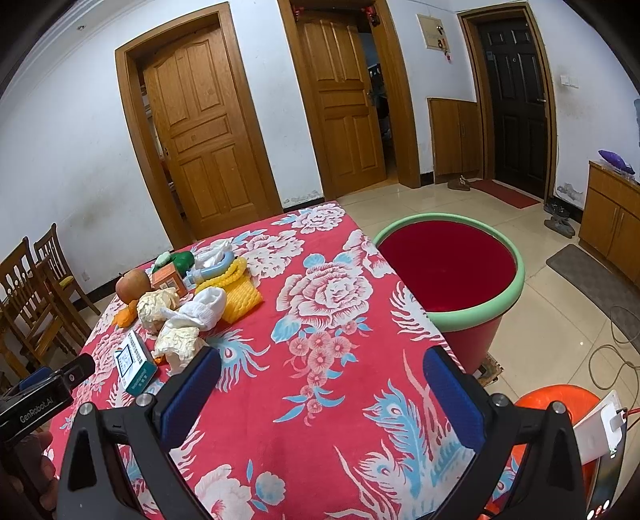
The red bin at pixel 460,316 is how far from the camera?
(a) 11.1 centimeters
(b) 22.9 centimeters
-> b
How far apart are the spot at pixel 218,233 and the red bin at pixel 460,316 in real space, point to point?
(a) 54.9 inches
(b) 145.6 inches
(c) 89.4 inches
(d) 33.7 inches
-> c
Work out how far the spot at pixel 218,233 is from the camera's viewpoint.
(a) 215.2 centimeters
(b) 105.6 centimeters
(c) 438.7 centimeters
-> a
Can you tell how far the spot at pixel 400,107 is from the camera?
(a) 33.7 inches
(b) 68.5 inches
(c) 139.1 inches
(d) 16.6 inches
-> b
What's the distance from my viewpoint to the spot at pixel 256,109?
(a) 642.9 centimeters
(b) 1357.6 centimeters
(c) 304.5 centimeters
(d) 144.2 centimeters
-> d
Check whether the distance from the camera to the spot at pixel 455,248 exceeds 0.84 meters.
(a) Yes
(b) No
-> b
